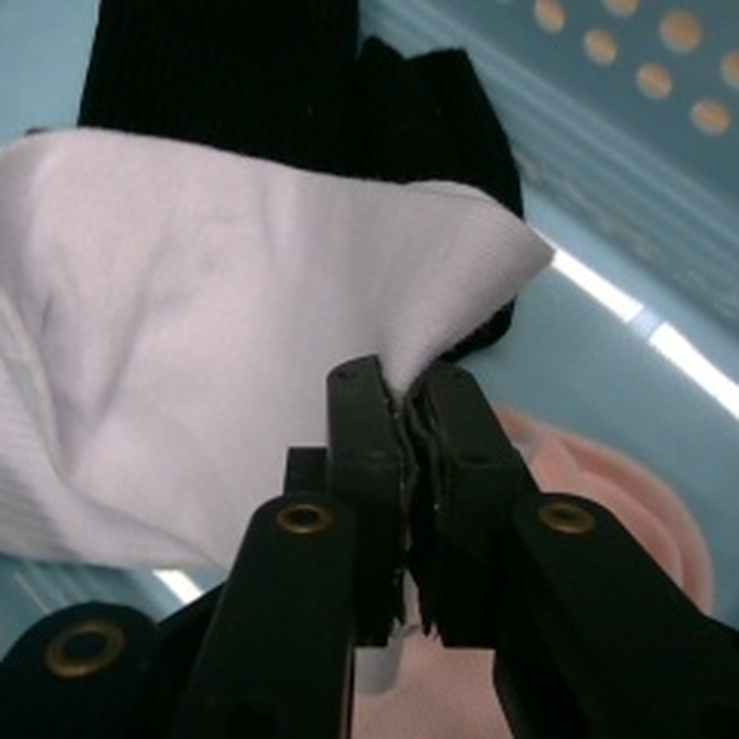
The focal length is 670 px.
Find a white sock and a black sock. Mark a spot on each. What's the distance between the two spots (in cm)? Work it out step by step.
White sock: at (149, 346), depth ≈ 15.9 cm
Black sock: at (241, 69), depth ≈ 16.9 cm
Offset across the image ≈ 7.4 cm
Depth offset = 16.9 − 15.9 = 1.0 cm
Straight-line distance = √(offset across the image² + depth offset²) = √(7.4² + 1.0²) = 7.5 cm
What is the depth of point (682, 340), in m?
0.16
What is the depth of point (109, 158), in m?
0.16
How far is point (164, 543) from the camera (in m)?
0.16
